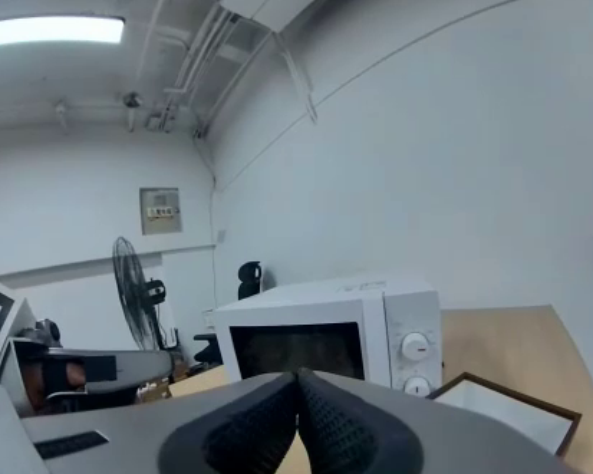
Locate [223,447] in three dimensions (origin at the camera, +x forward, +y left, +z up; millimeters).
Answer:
(53, 26, -72)

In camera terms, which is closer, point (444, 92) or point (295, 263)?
point (444, 92)

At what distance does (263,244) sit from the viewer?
2.11 meters

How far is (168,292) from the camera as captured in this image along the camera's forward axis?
7.733 feet

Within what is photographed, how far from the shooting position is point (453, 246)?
944 mm

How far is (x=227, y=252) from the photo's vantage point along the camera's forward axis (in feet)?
8.65

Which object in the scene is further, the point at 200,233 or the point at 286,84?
the point at 200,233

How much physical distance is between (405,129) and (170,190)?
8.777 ft

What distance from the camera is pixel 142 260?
7.404 ft

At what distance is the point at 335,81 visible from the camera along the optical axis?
1419 mm

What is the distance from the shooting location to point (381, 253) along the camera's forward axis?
4.066ft

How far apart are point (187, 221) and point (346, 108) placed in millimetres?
2265

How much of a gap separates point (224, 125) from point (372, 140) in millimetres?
2134

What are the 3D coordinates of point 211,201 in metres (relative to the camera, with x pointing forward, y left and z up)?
(2.894, 1.162, 0.499)

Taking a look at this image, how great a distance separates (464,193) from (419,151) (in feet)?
1.05

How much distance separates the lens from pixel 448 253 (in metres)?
0.96

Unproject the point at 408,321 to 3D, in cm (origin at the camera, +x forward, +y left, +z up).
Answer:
(29.5, -17.3, -12.6)

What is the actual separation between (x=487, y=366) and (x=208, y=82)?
318.0 cm

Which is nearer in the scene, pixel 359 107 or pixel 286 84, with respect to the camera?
pixel 359 107

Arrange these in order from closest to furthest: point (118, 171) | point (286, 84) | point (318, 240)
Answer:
1. point (318, 240)
2. point (286, 84)
3. point (118, 171)

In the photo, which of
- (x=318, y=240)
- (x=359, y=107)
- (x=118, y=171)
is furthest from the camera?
(x=118, y=171)

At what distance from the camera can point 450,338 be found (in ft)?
1.97

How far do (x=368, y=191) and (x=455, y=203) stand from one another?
0.51 meters
